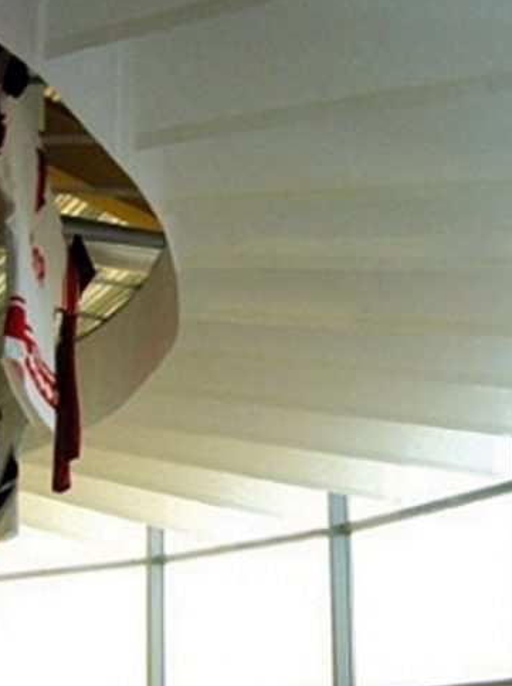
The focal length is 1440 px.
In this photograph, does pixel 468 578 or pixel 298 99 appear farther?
pixel 468 578

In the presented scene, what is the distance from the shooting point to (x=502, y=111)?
15.4 ft

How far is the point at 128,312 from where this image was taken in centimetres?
691

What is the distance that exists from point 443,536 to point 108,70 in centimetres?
565

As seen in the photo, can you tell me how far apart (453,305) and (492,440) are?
8.29 feet

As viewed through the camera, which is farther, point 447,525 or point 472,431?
point 447,525

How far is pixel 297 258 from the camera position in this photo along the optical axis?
5580 millimetres

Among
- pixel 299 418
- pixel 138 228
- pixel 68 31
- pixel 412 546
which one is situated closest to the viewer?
pixel 68 31

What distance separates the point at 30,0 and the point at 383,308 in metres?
2.74

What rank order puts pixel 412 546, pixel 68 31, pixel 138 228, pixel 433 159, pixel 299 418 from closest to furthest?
pixel 68 31
pixel 433 159
pixel 138 228
pixel 299 418
pixel 412 546

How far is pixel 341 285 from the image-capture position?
6.12m

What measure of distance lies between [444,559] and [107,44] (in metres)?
6.04

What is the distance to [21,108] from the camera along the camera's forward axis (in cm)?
470

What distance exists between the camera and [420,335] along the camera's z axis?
6735mm

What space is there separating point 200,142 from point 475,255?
4.07 feet

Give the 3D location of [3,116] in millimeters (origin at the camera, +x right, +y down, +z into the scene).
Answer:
(-771, -689, 4505)

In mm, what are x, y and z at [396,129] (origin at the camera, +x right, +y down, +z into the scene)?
(468, -708, 4846)

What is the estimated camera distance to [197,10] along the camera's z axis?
12.6 feet

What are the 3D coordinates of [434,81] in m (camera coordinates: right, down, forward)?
(0.53, -0.77, 4.28)

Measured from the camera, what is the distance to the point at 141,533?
1138cm

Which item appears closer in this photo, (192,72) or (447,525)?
(192,72)

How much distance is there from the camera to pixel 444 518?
9431 millimetres

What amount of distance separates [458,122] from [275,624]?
250 inches
